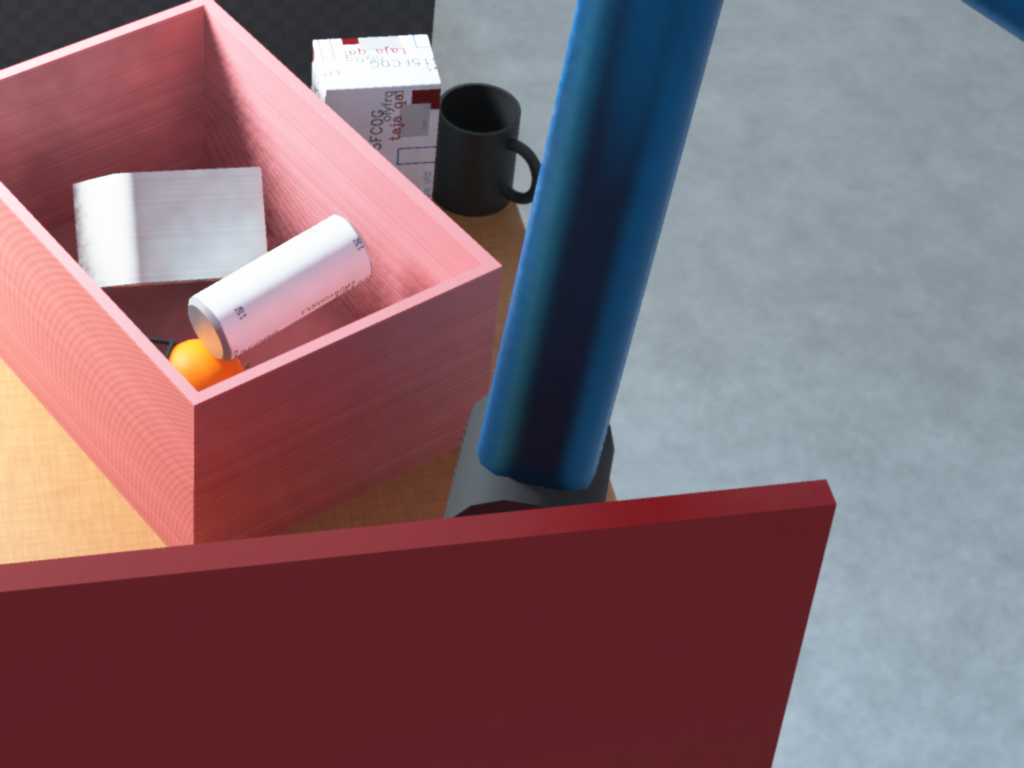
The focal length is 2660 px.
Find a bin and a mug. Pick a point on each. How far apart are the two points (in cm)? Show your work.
Bin: pixel (169, 225), depth ≈ 195.9 cm
Mug: pixel (479, 151), depth ≈ 214.4 cm
Gap across the image ≈ 23.7 cm
Depth gap = 214.4 - 195.9 = 18.5 cm
Total distance = √(gap across the image² + depth gap²) = √(23.7² + 18.5²) = 30.1 cm
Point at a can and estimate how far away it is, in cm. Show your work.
Position in the image: (280, 287)
Edges: (198, 335), (364, 239)
Size in pixels = √((364 - 198)² + (335 - 239)²) = 192 px
True size ≈ 14.0 cm
Depth = focal length · true size / size in pixels = 2660 · 14.0 / 192 = 194.0 cm
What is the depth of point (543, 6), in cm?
392.7
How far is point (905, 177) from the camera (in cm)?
370.9
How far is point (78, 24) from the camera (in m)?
2.448
